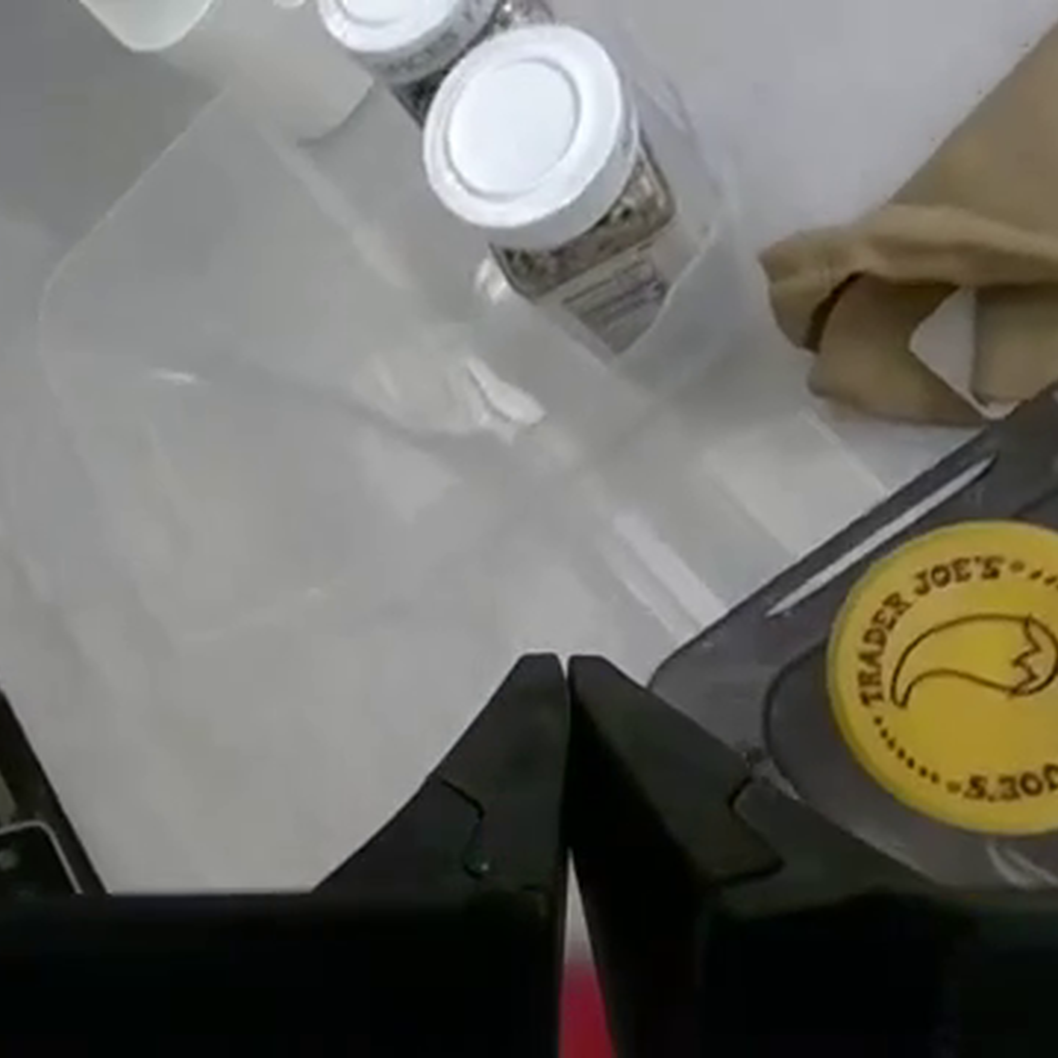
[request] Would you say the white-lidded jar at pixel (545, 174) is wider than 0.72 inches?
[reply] yes
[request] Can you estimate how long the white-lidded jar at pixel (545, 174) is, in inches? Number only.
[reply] 2.9
